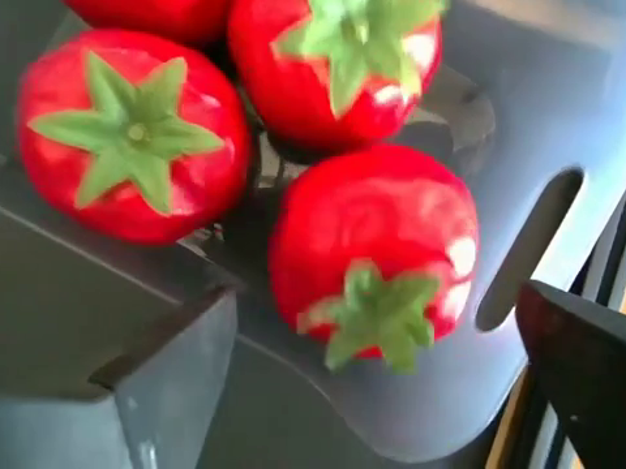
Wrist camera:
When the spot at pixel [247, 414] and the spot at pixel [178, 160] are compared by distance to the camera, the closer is the spot at pixel [178, 160].
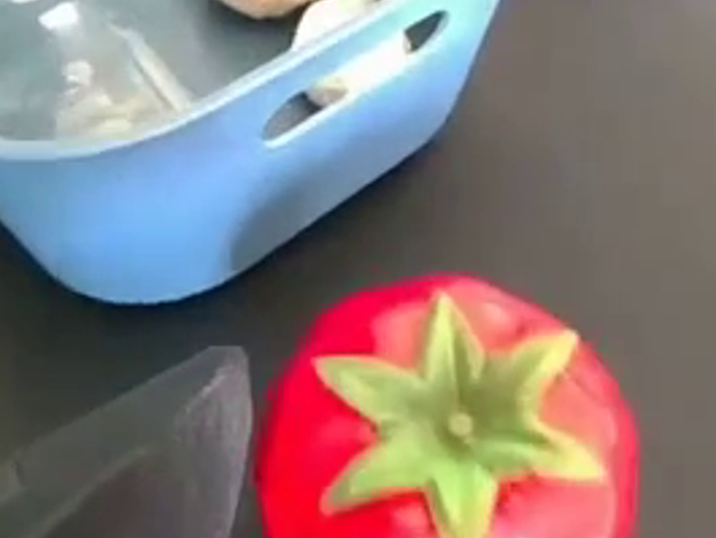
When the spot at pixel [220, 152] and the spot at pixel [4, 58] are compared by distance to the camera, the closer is the spot at pixel [220, 152].
